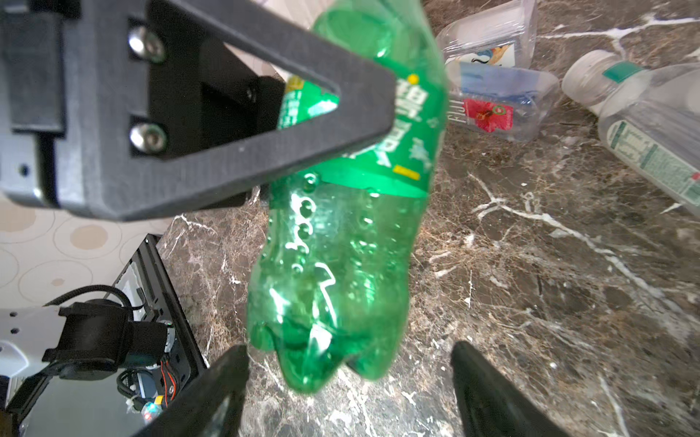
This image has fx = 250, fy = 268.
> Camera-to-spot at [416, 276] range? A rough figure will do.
27 cm.
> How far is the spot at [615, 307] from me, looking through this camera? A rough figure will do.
19 cm.
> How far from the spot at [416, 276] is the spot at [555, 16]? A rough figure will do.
35 cm.
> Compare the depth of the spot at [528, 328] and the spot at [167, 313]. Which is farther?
The spot at [167, 313].
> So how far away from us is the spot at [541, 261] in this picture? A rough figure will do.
22 cm.
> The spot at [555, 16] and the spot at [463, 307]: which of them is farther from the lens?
The spot at [555, 16].
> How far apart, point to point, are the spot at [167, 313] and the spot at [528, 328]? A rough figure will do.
54 cm.
